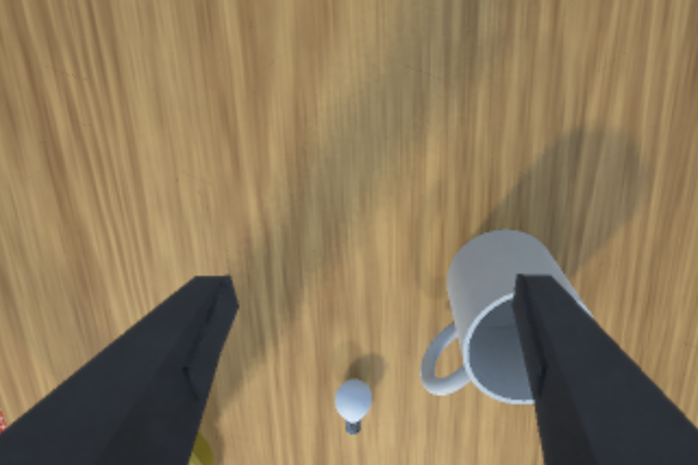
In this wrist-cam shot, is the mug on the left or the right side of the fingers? right
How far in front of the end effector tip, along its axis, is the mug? 5.8 in
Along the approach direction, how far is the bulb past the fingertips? 4.8 in
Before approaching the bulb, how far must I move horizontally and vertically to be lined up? left by 1.3 in; down by 9.3 in
